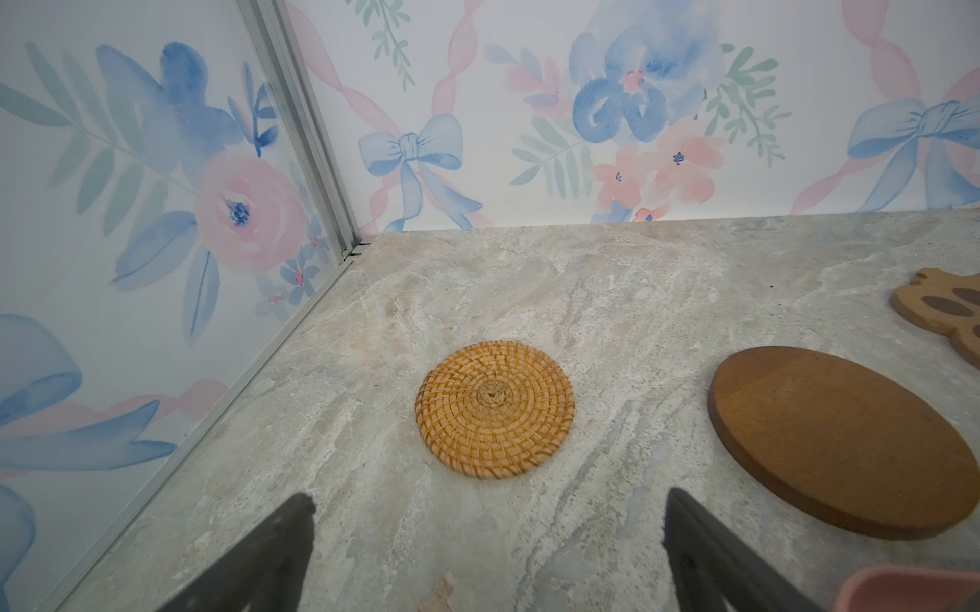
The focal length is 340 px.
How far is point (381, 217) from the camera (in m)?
0.514
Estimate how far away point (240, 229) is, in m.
0.366
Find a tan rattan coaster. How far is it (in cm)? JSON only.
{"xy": [495, 404], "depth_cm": 23.2}
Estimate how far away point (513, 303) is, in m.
0.325
